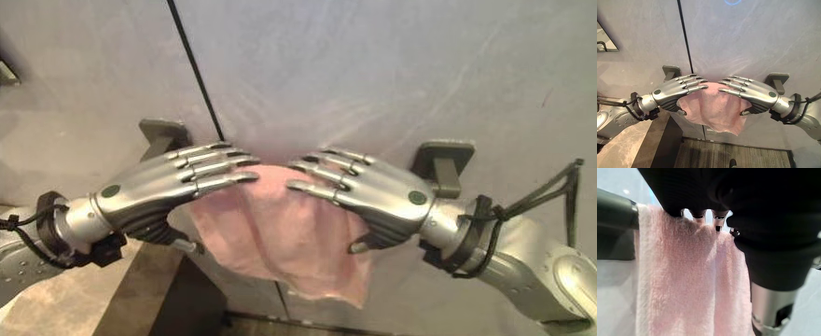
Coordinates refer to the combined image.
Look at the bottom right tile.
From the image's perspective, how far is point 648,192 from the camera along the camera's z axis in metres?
0.146

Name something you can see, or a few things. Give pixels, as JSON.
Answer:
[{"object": "dark rail", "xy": [615, 213]}]

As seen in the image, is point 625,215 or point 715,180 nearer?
point 715,180

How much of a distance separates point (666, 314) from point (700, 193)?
0.484 feet

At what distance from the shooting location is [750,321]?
0.207m

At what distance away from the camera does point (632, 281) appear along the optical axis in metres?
0.134

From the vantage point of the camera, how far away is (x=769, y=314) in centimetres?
8.2

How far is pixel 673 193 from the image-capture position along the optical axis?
0.242 ft

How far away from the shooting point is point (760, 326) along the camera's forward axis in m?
0.095

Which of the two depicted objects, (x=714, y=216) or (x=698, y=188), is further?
(x=714, y=216)

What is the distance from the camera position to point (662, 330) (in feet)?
0.472

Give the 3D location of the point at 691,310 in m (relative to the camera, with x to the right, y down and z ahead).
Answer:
(-0.030, 0.078, 0.165)

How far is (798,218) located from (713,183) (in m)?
0.041

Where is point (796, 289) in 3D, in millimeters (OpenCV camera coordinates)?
(49, 18, 64)

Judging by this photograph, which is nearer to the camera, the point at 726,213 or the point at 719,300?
the point at 726,213

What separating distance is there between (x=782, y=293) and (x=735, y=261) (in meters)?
0.126

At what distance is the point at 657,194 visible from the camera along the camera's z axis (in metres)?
0.080

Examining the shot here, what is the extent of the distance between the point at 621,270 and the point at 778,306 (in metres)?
0.158
